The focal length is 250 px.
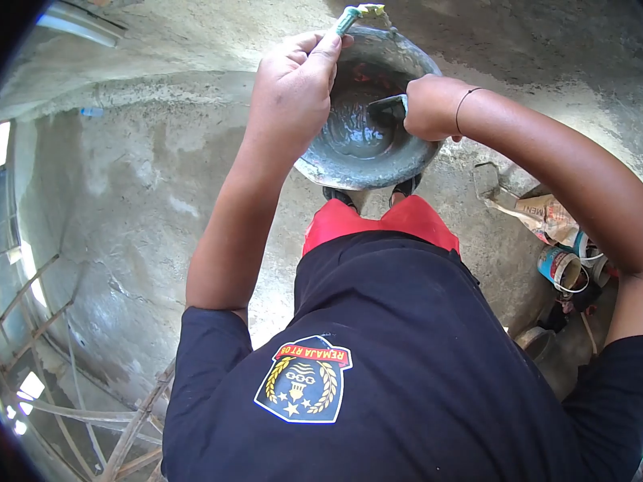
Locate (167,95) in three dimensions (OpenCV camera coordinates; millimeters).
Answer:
(-932, -856, 1068)

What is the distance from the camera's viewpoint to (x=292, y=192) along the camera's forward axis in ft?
4.26

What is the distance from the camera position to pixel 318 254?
0.49 m

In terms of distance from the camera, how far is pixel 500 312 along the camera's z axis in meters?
1.45

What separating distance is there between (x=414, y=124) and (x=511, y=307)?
188.8 centimetres

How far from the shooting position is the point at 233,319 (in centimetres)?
28.9

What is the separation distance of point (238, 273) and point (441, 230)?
49.3 cm

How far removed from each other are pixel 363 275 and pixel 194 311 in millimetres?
222

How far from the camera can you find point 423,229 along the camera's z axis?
55.0 cm

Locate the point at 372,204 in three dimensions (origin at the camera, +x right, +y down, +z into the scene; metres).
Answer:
(0.267, -0.196, 1.288)

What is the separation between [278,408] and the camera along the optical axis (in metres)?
0.17

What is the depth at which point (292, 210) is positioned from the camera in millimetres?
1327

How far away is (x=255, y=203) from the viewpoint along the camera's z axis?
7.73 inches

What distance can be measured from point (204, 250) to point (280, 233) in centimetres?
113.8

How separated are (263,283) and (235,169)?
134.2 centimetres

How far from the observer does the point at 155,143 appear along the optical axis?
3.940 feet

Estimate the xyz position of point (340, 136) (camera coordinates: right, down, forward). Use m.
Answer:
(0.039, -0.236, 0.523)

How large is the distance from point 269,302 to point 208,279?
4.304 feet
